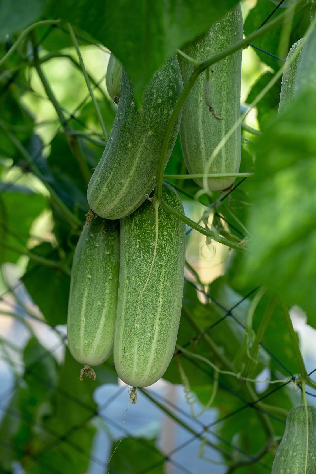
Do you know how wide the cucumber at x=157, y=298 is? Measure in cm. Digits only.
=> 4.9
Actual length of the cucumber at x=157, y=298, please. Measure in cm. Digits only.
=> 16.0
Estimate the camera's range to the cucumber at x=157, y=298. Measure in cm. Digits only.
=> 60.1
